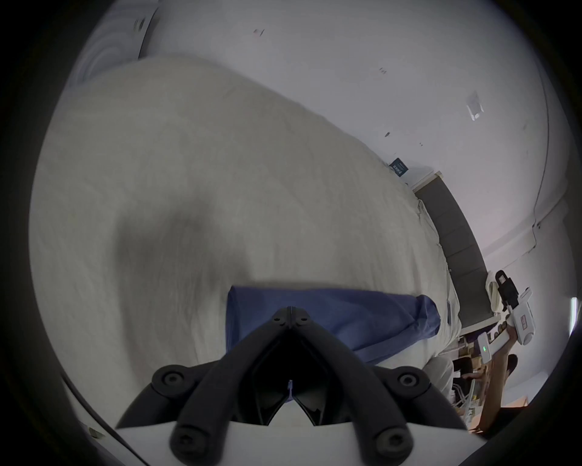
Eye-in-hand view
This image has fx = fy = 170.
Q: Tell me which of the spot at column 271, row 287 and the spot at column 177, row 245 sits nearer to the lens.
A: It looks like the spot at column 177, row 245 is nearer.
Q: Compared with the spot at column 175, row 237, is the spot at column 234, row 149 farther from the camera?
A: Yes.
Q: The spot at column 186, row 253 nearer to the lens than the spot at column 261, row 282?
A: Yes.
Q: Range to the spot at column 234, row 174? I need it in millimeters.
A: Looks like 246 millimeters.
